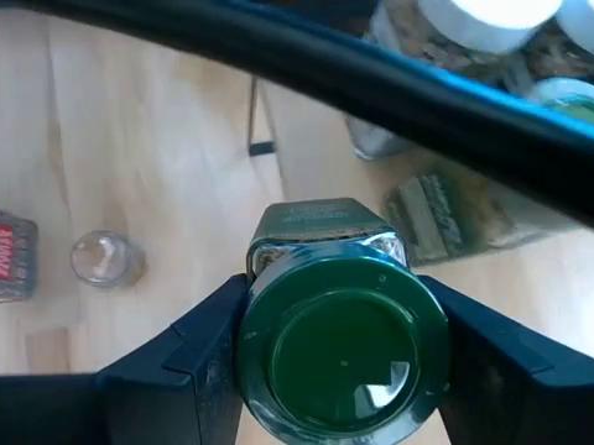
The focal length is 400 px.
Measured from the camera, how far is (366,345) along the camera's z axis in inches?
3.01

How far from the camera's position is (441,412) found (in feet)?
0.285

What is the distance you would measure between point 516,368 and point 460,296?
31 millimetres

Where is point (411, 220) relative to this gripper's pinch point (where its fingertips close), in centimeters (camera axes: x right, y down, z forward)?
(4.4, -2.0, 8.2)

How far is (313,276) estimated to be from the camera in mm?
76

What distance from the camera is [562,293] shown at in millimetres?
221

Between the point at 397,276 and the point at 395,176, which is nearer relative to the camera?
the point at 397,276

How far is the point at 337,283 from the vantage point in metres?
0.076

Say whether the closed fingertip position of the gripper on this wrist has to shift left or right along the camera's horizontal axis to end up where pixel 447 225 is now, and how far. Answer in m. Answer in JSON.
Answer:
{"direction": "right", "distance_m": 0.052}

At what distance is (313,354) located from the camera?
0.076 metres

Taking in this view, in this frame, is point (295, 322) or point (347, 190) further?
point (347, 190)

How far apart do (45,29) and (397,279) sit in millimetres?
430

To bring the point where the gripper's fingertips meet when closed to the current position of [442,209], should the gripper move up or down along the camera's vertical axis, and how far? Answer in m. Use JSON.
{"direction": "up", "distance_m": 0.024}

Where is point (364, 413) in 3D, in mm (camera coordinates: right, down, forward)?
(13, 37, 77)

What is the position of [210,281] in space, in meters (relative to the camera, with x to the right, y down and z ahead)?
(-0.073, 0.050, 0.340)

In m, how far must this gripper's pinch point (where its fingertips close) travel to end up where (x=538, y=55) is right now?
0.117

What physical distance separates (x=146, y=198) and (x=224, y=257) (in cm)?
8.5

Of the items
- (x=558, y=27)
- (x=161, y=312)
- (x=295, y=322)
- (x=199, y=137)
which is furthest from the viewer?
(x=199, y=137)

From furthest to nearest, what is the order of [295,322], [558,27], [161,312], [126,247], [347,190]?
[161,312]
[126,247]
[347,190]
[558,27]
[295,322]

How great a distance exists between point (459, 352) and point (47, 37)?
0.436m

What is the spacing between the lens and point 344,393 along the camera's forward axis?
7.7 cm

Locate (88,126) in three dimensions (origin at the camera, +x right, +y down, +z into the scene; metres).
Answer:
(-0.185, -0.085, 0.353)

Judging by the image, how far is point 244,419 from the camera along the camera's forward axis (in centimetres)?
32.0

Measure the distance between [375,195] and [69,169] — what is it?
271 mm

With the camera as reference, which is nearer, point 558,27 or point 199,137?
point 558,27

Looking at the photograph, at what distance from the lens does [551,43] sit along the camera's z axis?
14.0 centimetres

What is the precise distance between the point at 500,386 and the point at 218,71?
377mm
